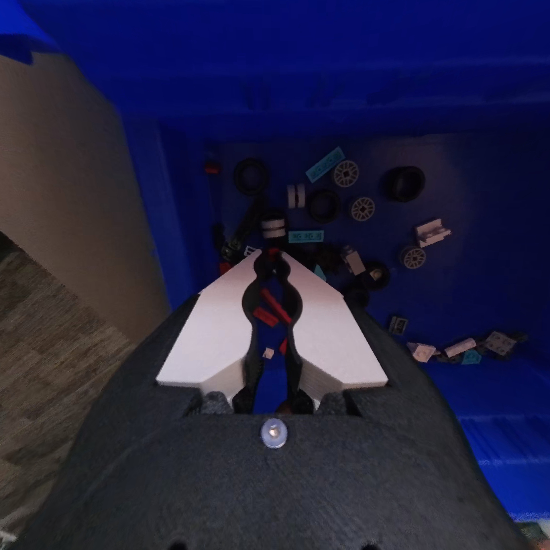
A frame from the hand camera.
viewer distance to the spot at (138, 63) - 6.1 cm
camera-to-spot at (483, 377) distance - 19.6 cm
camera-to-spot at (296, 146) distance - 13.9 cm
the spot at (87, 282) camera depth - 17.7 cm
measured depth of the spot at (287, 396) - 18.6 cm
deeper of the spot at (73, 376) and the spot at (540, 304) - the spot at (73, 376)
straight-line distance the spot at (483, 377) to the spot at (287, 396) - 16.8 cm
